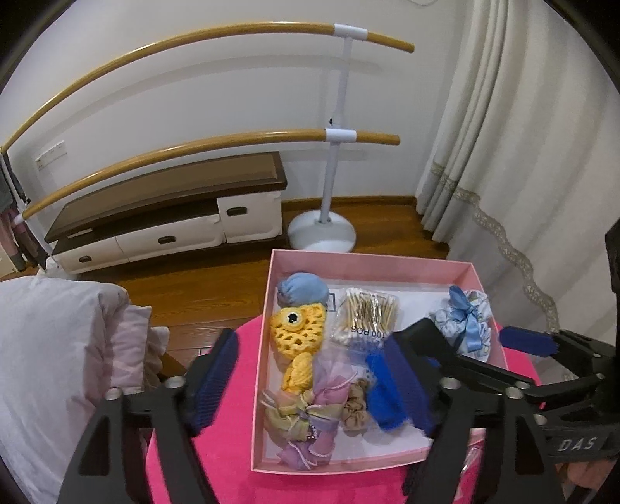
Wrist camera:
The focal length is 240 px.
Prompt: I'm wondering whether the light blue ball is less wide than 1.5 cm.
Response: no

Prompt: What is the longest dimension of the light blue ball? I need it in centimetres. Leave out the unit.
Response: 6.0

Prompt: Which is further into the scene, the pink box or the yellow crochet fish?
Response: pink box

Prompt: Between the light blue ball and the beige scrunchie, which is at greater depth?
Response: light blue ball

